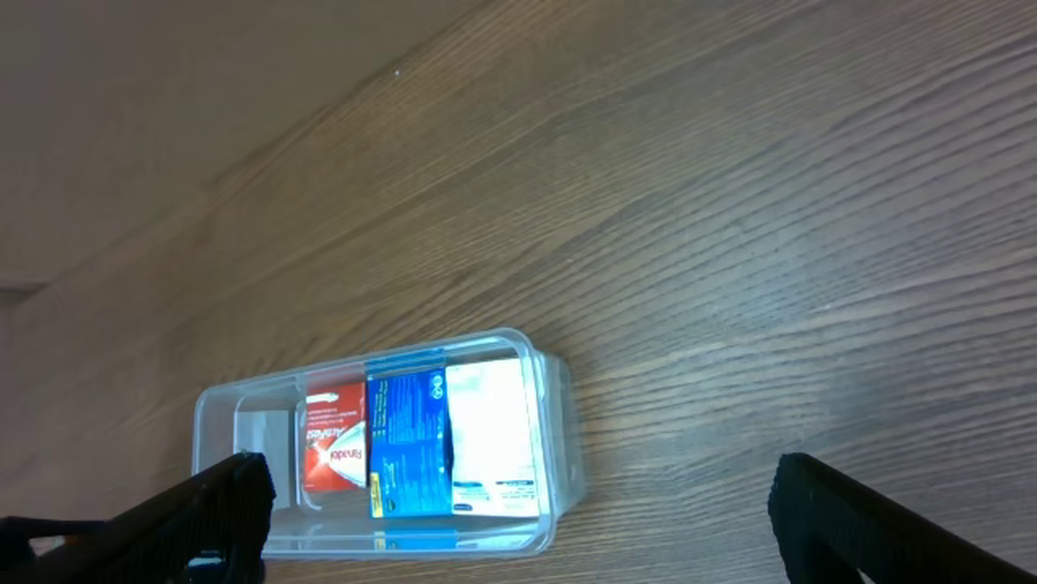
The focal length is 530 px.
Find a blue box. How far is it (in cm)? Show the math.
Pixel: (409, 419)
Edges: (407, 374), (411, 517)
Size in pixels = √((411 − 407)² + (517 − 374)²) = 143 px
Actual size ≈ 11.0 cm
Distance = focal length × actual size ÷ size in pixels = 530 × 11.0 ÷ 143 = 40.8 cm
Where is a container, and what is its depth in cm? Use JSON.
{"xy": [250, 412], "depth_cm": 46.3}
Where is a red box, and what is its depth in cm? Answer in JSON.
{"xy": [336, 406], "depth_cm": 46.3}
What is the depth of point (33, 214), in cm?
66.1
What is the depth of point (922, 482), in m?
0.300
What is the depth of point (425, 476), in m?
0.405
